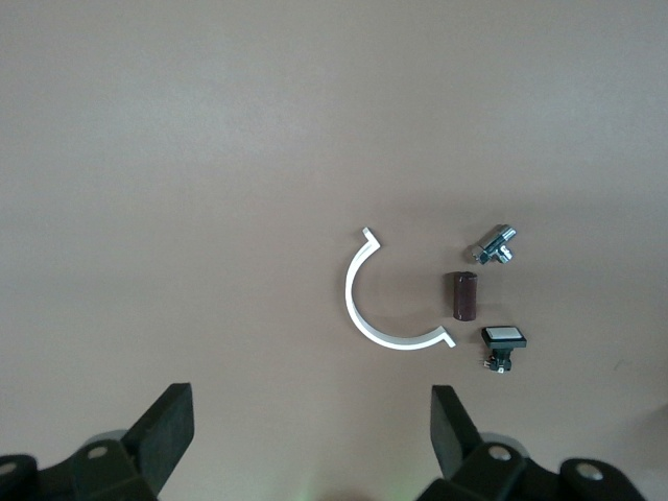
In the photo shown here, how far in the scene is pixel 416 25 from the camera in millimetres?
475

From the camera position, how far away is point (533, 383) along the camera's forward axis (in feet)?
1.910

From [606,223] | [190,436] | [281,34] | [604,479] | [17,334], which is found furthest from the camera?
[17,334]

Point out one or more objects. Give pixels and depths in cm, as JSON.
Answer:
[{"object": "button", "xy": [504, 335], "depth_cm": 54.0}]

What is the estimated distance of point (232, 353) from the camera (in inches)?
23.01

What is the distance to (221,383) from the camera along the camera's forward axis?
1.958 ft

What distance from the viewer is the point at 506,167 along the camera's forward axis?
511 mm

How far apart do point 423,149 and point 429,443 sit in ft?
1.415

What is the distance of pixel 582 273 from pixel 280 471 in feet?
1.749

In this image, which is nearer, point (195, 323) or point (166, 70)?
point (166, 70)

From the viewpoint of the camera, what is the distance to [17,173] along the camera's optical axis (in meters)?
0.528

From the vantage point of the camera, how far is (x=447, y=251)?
53.9cm

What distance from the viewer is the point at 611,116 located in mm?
493

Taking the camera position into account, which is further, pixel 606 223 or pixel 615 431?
pixel 615 431

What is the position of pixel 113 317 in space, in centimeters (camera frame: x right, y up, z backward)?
(-32.1, -9.0, -57.5)

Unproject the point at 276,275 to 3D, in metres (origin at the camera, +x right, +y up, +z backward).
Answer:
(-0.084, -0.027, -0.554)

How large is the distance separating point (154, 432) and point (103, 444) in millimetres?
15

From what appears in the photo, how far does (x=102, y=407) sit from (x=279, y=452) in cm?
27.8
